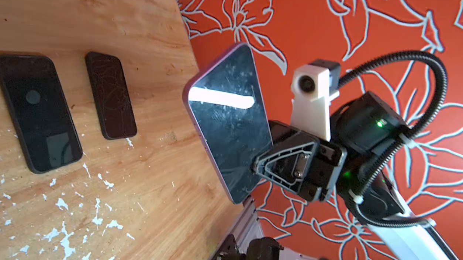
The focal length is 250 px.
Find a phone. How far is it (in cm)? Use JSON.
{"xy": [30, 84], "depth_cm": 33.4}
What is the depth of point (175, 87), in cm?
64.8
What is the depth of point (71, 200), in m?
0.347
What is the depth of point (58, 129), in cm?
35.1
